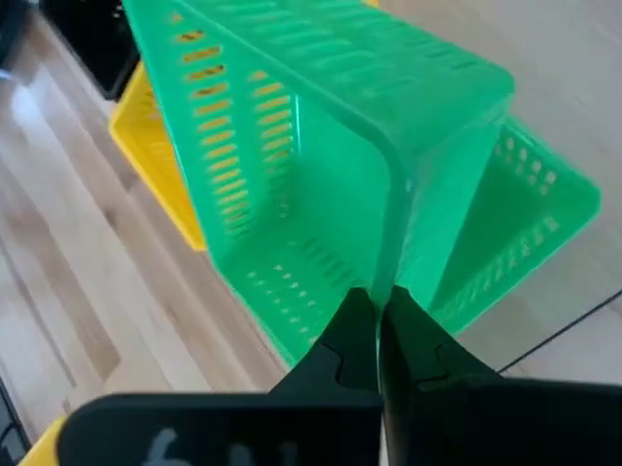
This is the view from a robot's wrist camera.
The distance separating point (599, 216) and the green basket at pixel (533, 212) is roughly four centimetres.
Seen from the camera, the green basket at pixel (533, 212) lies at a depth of twenty-two centimetres.
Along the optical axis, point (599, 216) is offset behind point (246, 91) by five centimetres.
